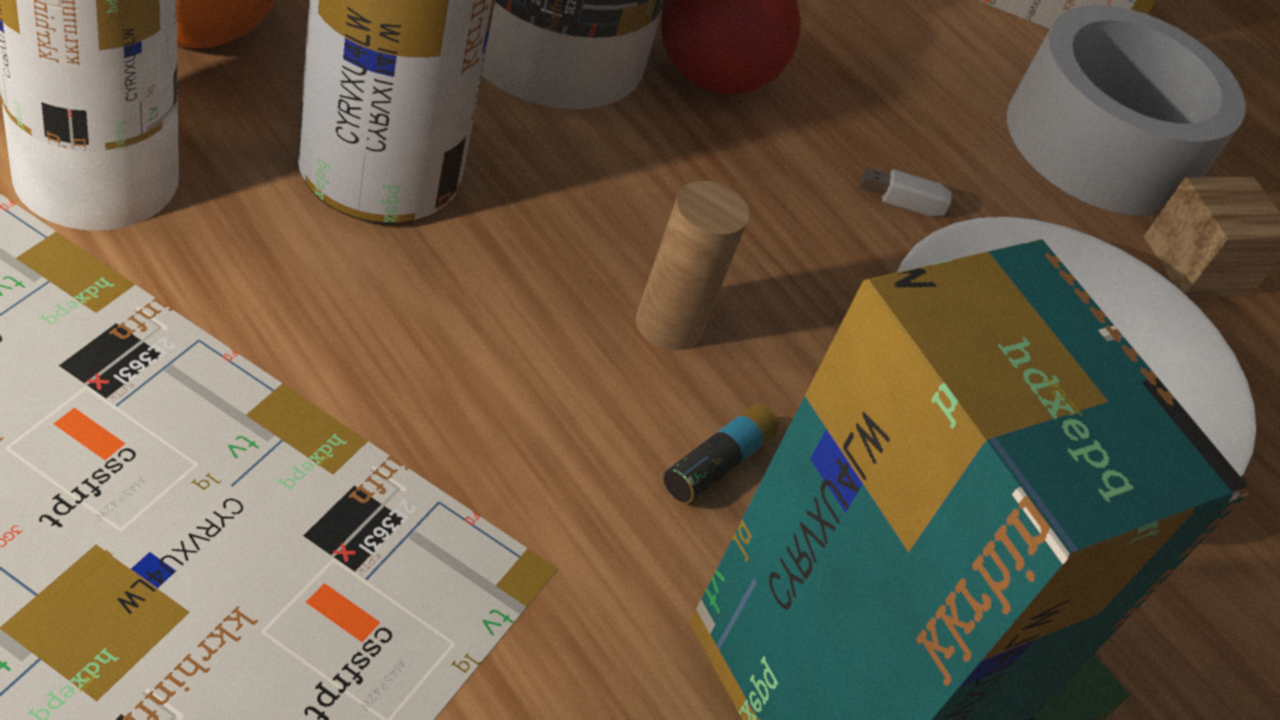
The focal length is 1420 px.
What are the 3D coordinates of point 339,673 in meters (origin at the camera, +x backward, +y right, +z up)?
(-0.439, -0.093, -0.097)

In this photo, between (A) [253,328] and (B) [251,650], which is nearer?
(B) [251,650]

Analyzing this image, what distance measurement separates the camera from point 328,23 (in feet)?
1.643

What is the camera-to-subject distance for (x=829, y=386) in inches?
14.84

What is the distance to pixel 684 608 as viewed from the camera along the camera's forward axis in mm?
484

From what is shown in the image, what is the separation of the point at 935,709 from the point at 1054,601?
51 mm

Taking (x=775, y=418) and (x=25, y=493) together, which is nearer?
(x=25, y=493)

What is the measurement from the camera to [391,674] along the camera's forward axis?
44.3 cm

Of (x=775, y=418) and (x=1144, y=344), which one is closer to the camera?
(x=775, y=418)

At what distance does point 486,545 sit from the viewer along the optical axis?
0.481 meters

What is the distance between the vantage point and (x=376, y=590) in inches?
18.14

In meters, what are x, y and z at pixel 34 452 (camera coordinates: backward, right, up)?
(-0.464, -0.197, -0.030)

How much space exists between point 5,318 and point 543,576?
0.208 m

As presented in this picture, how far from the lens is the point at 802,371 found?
568 mm

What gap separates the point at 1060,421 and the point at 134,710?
0.275m

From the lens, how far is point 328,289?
538 mm

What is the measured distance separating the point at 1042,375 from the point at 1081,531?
0.045m

